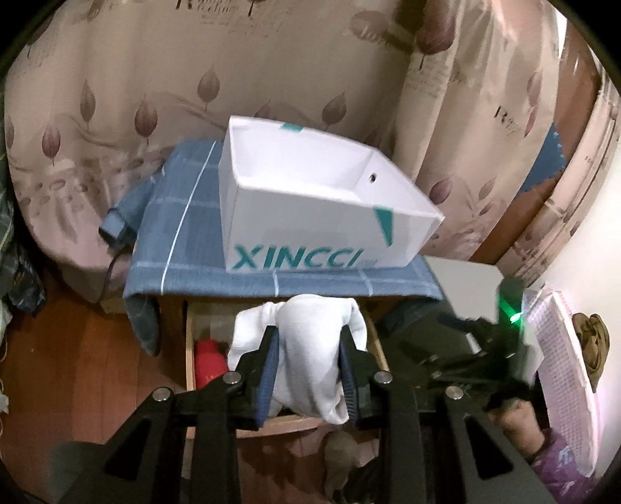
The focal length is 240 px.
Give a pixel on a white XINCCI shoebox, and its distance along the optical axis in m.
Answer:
(310, 209), 0.221 m

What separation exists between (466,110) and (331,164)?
0.369 m

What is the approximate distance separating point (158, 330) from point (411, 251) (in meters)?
0.458

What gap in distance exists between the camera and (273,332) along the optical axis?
0.111m

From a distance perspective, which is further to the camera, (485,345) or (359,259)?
(359,259)

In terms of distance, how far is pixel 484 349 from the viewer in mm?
206

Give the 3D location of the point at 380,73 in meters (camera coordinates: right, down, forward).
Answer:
(0.161, -0.417, 0.369)

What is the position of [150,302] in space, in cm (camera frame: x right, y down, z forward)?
(-23.1, 5.3, 29.4)

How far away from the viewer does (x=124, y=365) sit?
1.637 ft

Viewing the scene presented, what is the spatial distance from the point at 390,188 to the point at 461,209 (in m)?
0.342

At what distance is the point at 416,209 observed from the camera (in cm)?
35.0

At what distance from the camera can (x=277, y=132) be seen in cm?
35.5

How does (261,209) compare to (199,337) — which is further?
(199,337)

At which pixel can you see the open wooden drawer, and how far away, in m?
[189, 349], 0.322 m

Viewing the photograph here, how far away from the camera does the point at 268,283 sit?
0.266 meters

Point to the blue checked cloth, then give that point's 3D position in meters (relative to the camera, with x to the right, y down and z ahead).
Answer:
[186, 237], at (-0.153, -0.037, 0.272)

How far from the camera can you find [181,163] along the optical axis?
37.2 cm

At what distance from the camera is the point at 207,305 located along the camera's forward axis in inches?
17.74

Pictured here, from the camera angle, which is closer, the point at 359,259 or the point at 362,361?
the point at 362,361

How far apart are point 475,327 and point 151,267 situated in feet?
1.315
